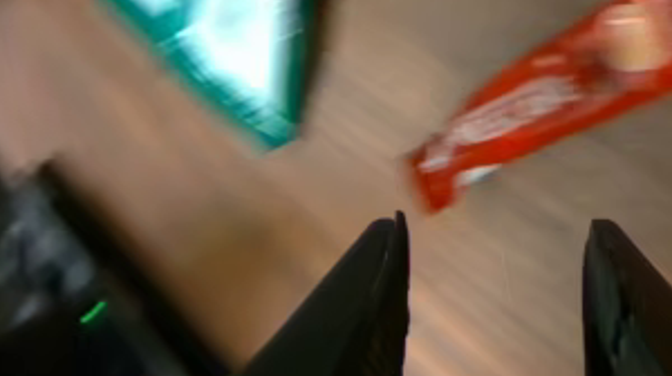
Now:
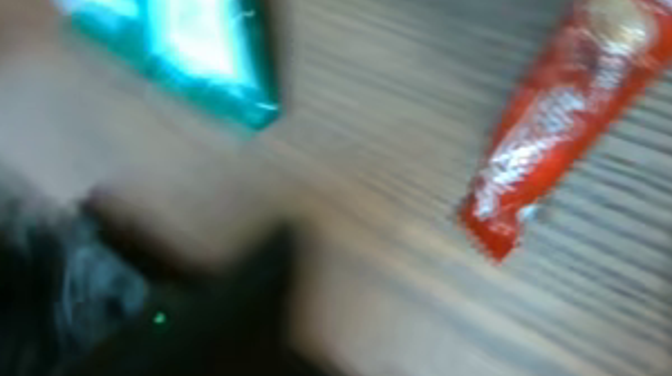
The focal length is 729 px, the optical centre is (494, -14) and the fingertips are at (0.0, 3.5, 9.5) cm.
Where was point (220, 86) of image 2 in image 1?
[243, 90]
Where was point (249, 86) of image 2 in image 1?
[274, 101]
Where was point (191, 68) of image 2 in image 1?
[218, 66]
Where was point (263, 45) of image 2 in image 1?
[301, 67]
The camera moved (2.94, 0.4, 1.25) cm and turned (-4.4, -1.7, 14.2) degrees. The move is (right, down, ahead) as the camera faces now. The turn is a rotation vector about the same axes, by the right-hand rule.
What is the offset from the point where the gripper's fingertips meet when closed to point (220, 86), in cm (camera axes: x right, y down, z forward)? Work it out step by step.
Match in image 1: (243, 90)
Lens distortion: small
Corrected for the turn = (243, 90) rotated by (4.4, 1.7, -14.2) degrees = (295, 88)
Parallax in x = 295 − 220 = 75 px
Pixels from centre = 295 − 494 = -199 px
Depth = (focal length × move right − pixels from centre × move ahead) ÷ parallax = (729 × 2.94 − (-199) × 1.25) ÷ 75 = (2143.26 − (-248.75)) ÷ 75 = 2392.01 ÷ 75 = 31.9 cm
Right of the camera = (x − centre x) × depth ÷ focal length = (220 − 494) × 31.9 ÷ 729 = -12.0 cm
Down from the camera = (y − centre y) × depth ÷ focal length = (86 − (-14)) × 31.9 ÷ 729 = 4.4 cm
From the fingertips = (right, down, depth) − fingertips = (-12.0, 4.4, 31.9) − (0.0, 3.5, 9.5) = (-12.0, 0.9, 22.4) cm
Between the fingers? no
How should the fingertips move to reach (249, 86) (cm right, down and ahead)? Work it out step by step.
Match in image 1: (274, 101)
Lens distortion: small
Corrected for the turn = (274, 101) rotated by (4.4, 1.7, -14.2) degrees = (327, 91)
Parallax in x = 327 − 249 = 78 px
Pixels from centre = 327 − 494 = -167 px
Depth = (focal length × move right − pixels from centre × move ahead) ÷ parallax = (729 × 2.94 − (-167) × 1.25) ÷ 78 = (2143.26 − (-208.75)) ÷ 78 = 2352.01 ÷ 78 = 30.2 cm
Right of the camera = (x − centre x) × depth ÷ focal length = (249 − 494) × 30.2 ÷ 729 = -10.1 cm
Down from the camera = (y − centre y) × depth ÷ focal length = (86 − (-14)) × 30.2 ÷ 729 = 4.1 cm
From the fingertips = (right, down, depth) − fingertips = (-10.1, 4.1, 30.2) − (0.0, 3.5, 9.5) = (-10.1, 0.6, 20.7) cm
Between the fingers? no
